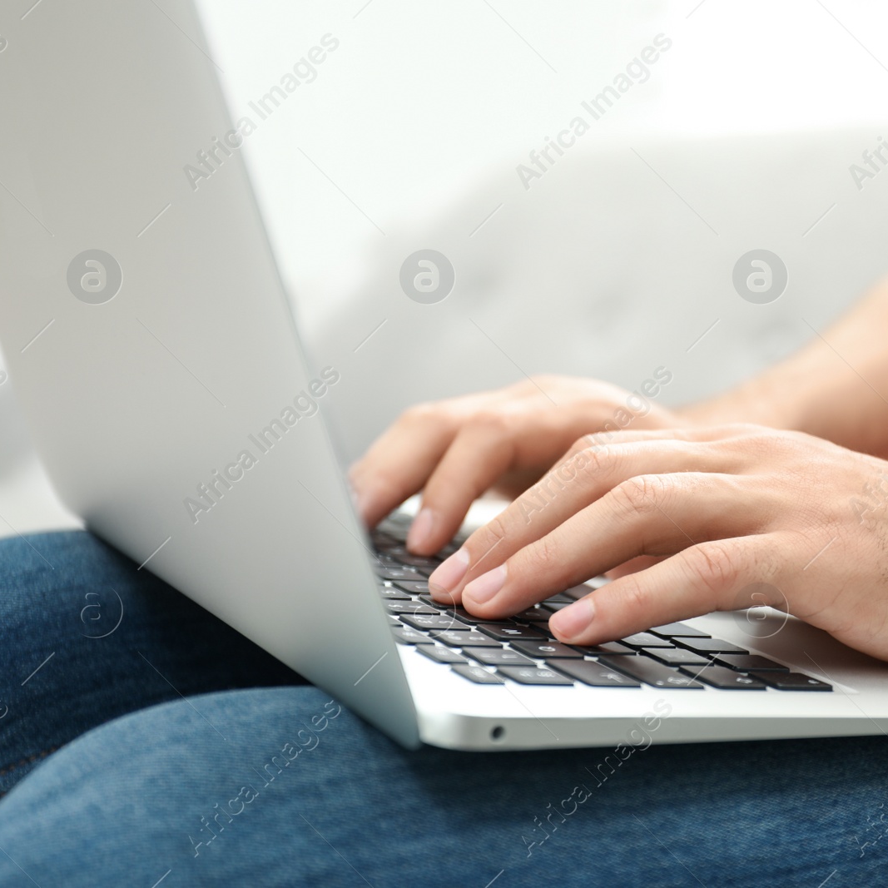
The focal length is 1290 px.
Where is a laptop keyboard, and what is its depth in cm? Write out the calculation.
Location: (552, 657)
Endpoints: (384, 601), (827, 688)
Span in pixels = √((827 - 384)² + (688 - 601)²) = 451 px
Physical span ≈ 14.0 cm
Depth = focal length × physical span / span in pixels = 1290 × 14.0 / 451 = 40.0 cm
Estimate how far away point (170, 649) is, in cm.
49.3
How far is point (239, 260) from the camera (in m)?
0.319
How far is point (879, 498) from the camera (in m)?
0.439
